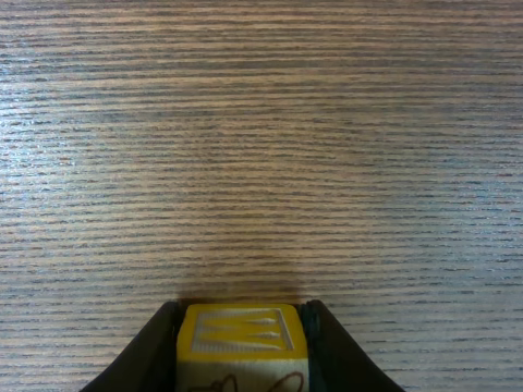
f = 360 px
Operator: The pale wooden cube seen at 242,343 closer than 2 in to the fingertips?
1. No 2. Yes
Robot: 2.
